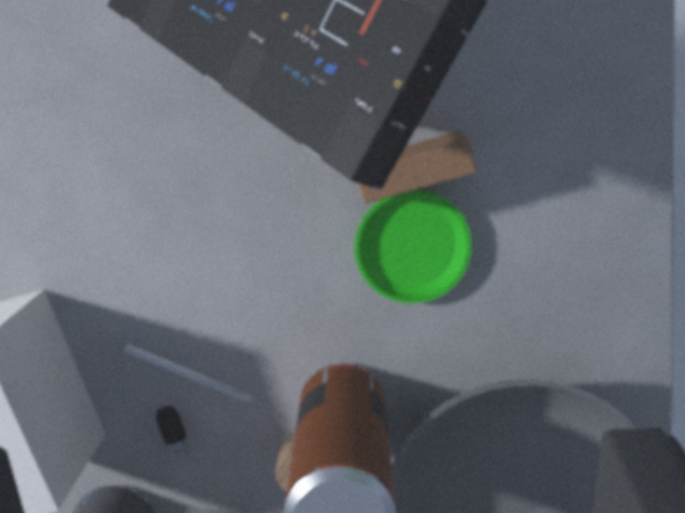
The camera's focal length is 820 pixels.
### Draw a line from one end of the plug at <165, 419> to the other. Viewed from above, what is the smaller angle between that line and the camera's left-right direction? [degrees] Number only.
75

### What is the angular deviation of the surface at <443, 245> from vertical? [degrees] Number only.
90

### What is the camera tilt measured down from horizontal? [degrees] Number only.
75

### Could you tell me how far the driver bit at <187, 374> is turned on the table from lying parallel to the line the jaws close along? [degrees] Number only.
27

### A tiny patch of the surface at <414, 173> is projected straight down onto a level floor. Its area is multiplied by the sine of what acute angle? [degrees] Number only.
90

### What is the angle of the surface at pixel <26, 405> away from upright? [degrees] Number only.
0

